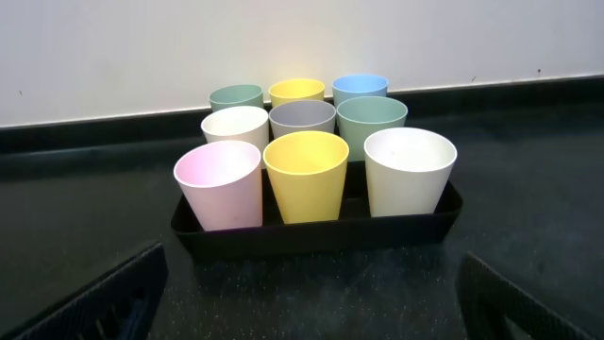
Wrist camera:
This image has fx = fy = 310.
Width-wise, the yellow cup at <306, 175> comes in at 63 mm.
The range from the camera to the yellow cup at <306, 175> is 237 mm.
